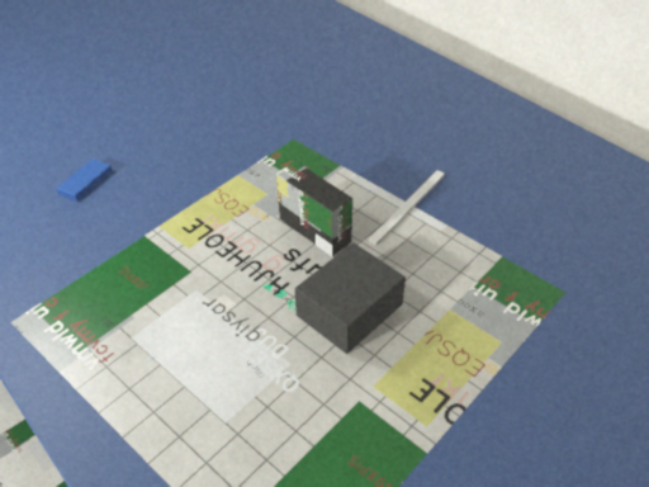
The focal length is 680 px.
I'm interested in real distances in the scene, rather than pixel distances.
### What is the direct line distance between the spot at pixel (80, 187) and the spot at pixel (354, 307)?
33.3 centimeters

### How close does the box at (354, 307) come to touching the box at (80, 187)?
27.4 centimeters

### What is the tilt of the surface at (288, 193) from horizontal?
90°

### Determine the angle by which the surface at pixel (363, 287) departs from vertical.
90°

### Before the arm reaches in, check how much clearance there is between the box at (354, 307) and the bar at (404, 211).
3.9 centimeters

